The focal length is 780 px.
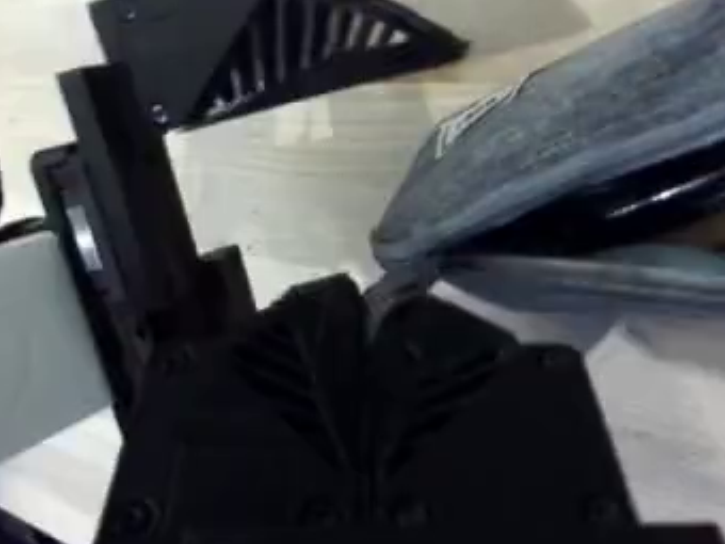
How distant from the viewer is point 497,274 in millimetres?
231

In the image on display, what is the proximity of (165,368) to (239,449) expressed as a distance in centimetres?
2.8

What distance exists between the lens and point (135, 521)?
112 mm

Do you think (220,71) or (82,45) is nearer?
(220,71)

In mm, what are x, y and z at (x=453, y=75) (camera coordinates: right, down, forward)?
(38, -82, 322)

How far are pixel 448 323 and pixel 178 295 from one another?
106 millimetres

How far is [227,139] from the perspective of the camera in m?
0.408

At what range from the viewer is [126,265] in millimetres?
224

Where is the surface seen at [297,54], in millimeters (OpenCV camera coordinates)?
(-18, -62, 219)

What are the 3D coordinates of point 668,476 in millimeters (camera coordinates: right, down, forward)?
(121, 81, 312)

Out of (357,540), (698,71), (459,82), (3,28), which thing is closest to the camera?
(357,540)

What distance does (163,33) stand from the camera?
0.702 feet

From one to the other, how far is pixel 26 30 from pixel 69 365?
0.343 meters

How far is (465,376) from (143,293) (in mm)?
118

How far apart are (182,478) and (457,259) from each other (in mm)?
130

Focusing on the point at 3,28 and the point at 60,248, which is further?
the point at 3,28

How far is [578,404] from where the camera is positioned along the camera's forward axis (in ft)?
0.432

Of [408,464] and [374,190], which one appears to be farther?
[374,190]

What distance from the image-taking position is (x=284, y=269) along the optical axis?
1.334ft

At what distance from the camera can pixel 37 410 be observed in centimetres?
22.0

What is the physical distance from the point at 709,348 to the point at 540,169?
0.400ft

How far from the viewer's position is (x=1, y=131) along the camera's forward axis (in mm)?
535

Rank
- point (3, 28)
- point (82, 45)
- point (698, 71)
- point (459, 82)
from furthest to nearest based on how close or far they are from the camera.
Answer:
1. point (3, 28)
2. point (82, 45)
3. point (459, 82)
4. point (698, 71)
